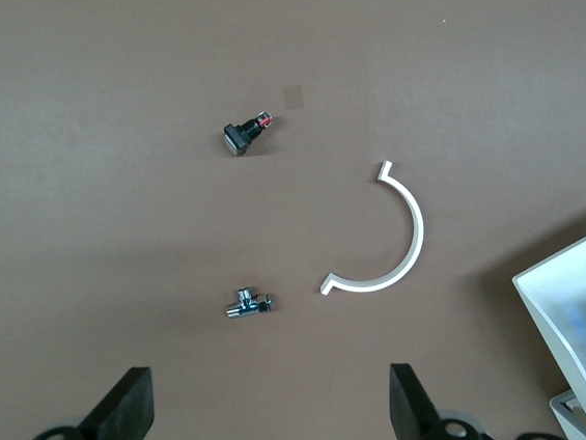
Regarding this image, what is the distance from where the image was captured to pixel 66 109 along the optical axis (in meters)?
0.54

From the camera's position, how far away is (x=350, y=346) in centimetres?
55.9

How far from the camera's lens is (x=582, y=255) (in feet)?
1.49

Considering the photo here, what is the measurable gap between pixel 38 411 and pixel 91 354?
12.2 centimetres

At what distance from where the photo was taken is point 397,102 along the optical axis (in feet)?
1.72

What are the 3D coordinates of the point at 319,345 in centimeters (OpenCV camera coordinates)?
(3.8, 17.5, 56.1)

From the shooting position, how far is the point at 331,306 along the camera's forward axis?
1.819 feet

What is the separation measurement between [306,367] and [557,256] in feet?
1.14

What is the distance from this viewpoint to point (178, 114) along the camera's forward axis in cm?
53.7

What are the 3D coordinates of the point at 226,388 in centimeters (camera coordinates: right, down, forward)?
(-9.5, 24.1, 57.3)

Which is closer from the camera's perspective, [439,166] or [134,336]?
[439,166]

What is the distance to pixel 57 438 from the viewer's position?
104 millimetres

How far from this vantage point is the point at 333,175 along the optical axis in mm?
536

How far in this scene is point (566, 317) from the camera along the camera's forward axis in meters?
0.46

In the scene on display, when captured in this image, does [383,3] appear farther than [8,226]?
No

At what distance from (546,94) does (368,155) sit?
24.2 cm

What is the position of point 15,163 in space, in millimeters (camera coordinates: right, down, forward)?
(-381, -78, 553)

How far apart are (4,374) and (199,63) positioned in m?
0.53

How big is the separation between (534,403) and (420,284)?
0.786 feet

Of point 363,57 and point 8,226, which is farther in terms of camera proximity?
point 8,226

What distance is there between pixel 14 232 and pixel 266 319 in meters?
0.37
